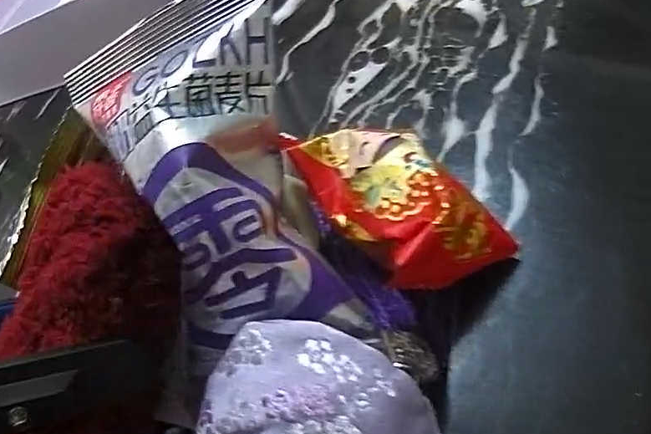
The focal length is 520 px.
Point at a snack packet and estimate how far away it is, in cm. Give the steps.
Location: (380, 190)
Opposite edges: (351, 241), (435, 161)
Apparent size = √((435 − 351)² + (241 − 161)²) = 116 px
Physical size ≈ 3.2 cm
Distance from the camera = focal length × physical size / apparent size = 520 × 3.2 / 116 = 14.3 cm
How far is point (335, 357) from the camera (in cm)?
10.8
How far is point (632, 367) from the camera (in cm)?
14.1
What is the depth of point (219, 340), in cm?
12.0
